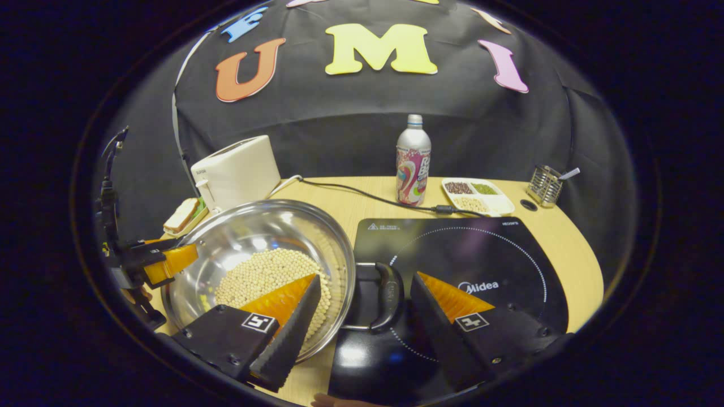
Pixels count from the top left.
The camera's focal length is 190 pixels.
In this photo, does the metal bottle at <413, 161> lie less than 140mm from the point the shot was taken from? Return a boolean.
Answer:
False
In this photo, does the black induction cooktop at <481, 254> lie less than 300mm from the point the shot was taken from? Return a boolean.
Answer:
True
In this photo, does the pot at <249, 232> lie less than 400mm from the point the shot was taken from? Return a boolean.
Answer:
True
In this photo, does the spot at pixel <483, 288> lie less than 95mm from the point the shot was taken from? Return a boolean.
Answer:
False
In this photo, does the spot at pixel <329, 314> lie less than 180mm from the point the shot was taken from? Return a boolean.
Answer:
True
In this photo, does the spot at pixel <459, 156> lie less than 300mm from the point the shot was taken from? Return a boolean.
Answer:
False
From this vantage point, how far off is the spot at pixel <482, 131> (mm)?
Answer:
480mm.
